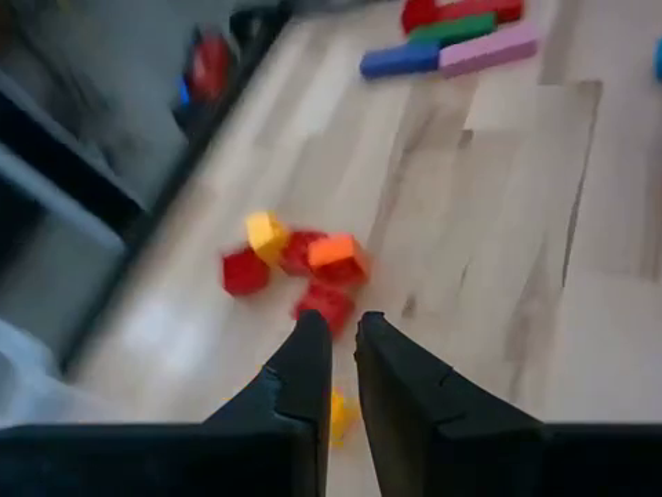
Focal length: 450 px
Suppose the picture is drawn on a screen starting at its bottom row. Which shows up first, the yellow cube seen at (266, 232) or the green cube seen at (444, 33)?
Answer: the yellow cube
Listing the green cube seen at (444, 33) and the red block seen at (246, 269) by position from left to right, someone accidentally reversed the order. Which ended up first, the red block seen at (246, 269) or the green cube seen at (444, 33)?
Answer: the green cube
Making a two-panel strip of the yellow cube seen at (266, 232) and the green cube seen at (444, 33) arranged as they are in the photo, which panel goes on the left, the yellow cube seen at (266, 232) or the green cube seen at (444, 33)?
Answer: the yellow cube
